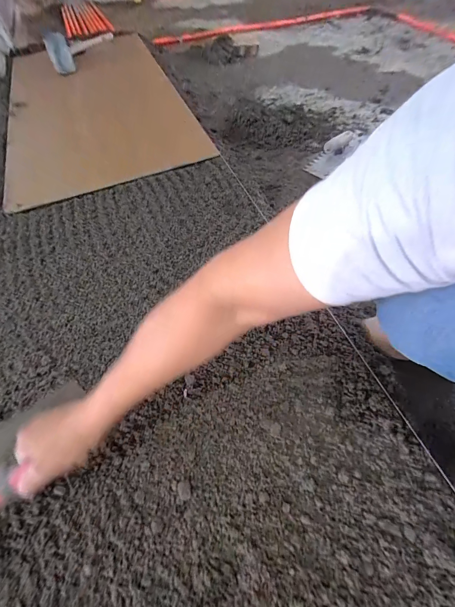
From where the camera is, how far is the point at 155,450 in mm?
427

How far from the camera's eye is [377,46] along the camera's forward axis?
140.6 centimetres

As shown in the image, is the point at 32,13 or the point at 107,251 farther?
the point at 32,13

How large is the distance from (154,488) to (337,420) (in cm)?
28.4

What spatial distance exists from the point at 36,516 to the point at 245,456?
0.29 metres

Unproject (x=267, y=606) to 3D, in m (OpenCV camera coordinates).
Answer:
(0.047, 0.351, 0.336)

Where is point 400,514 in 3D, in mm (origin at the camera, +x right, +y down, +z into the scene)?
(224, 274, 377)

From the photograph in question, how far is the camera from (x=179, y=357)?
12.29 inches

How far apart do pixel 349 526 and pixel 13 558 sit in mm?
435

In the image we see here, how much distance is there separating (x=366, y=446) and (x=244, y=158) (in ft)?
2.81

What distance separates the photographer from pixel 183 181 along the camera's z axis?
0.78 meters

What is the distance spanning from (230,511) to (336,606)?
0.15 meters

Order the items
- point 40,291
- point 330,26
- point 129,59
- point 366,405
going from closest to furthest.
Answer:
point 366,405
point 40,291
point 129,59
point 330,26

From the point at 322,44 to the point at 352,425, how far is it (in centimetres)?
176.6

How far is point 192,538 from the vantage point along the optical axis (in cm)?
37.7

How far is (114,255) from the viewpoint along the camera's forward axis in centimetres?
64.5

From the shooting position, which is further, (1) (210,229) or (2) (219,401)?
(1) (210,229)

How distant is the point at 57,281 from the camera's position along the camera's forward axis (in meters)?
0.61

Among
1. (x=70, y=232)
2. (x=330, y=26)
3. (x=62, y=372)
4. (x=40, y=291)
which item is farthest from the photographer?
(x=330, y=26)

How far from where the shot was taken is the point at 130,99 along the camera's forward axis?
1.26m

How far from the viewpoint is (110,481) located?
41.1 cm

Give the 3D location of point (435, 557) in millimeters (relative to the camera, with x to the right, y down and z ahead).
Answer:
(250, 305, 348)

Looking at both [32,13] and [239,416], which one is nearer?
[239,416]
